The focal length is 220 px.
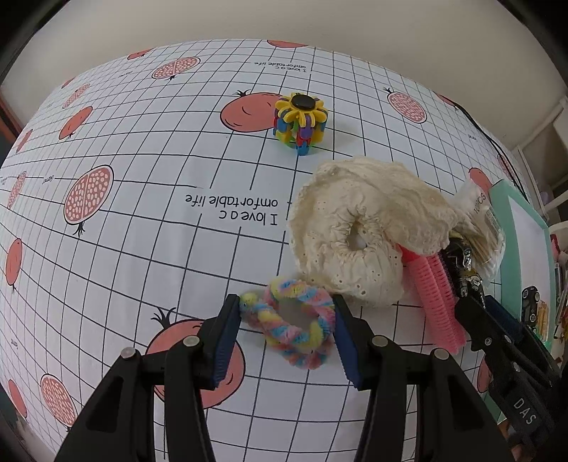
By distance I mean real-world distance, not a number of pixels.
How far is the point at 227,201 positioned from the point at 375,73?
11.82 inches

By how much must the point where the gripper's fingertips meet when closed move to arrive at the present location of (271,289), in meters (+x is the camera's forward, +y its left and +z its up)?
(-0.013, 0.006, 0.010)

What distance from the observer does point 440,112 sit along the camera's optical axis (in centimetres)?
22.5

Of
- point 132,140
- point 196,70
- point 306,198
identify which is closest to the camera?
point 306,198

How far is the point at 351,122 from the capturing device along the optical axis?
18.4 centimetres

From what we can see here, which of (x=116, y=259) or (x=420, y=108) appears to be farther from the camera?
(x=420, y=108)

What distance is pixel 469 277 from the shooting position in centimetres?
11.5

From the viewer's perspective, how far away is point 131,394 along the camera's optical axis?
0.145 feet

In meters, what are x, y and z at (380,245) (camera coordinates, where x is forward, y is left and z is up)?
(0.107, -0.052, 0.000)

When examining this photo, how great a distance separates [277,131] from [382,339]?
147 millimetres

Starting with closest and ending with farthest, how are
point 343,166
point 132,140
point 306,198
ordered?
point 343,166 → point 306,198 → point 132,140

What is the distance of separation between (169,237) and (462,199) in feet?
0.79

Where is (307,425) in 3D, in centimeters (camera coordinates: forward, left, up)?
(10.7, -1.7, -11.9)

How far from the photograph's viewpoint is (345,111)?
0.618 ft

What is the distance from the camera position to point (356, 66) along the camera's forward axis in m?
0.23

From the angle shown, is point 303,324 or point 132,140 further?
point 132,140

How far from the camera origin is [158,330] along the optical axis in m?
0.12

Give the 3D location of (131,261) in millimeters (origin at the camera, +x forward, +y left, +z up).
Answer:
(128, 108, -12)

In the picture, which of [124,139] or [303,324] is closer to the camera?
[303,324]

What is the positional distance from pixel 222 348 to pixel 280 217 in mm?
94

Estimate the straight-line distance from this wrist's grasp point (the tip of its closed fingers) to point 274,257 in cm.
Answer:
2.8

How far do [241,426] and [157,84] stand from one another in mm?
361

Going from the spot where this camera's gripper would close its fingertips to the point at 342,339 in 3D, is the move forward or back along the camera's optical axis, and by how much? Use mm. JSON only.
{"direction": "back", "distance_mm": 41}

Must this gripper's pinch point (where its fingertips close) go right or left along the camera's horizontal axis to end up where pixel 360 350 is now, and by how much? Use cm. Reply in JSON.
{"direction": "right", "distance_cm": 3.0}

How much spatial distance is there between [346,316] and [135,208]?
0.16 m

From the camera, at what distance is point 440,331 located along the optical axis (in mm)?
115

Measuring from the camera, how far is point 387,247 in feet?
0.35
